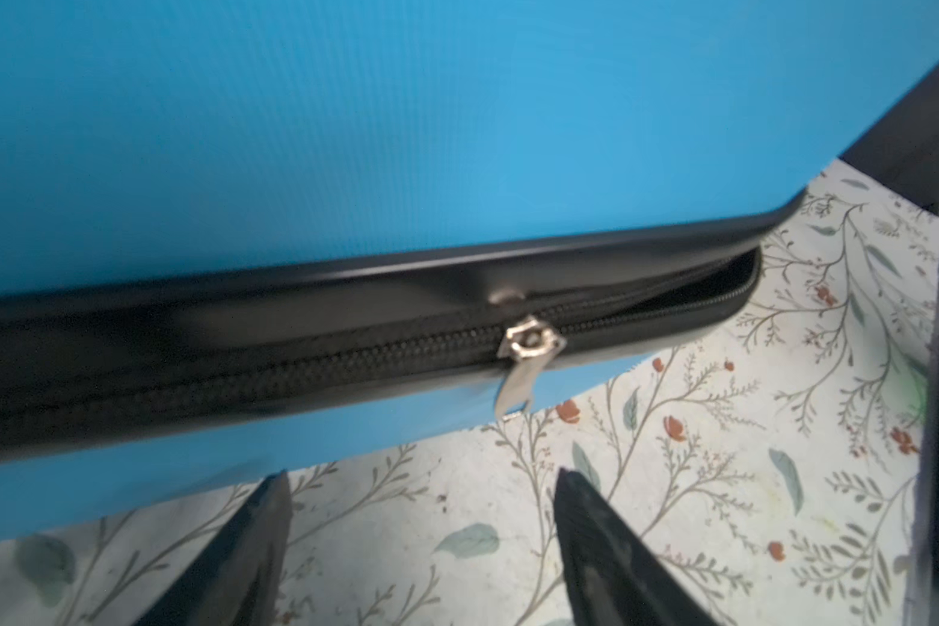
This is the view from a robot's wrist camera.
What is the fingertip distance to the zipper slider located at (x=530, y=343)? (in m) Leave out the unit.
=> 0.044
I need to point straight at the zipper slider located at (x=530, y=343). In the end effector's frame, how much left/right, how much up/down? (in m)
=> 0.023 to the right, then 0.037 up
